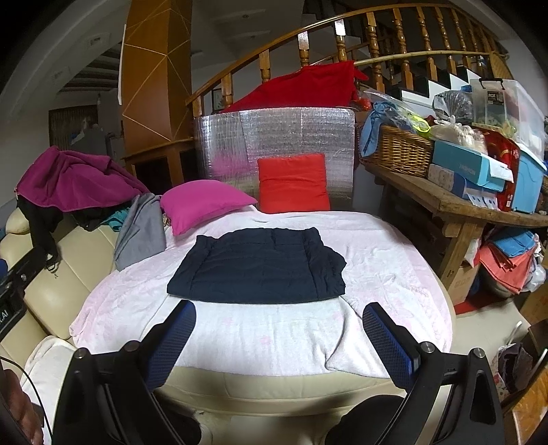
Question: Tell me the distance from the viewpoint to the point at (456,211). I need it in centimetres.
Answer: 48.8 cm.

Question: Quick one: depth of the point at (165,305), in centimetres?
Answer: 52.2 cm.

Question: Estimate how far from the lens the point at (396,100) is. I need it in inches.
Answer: 25.6 in.

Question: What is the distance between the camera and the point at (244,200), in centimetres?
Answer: 89.5 cm.

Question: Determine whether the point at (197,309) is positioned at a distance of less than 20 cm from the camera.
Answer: No.

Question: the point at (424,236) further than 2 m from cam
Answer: No.

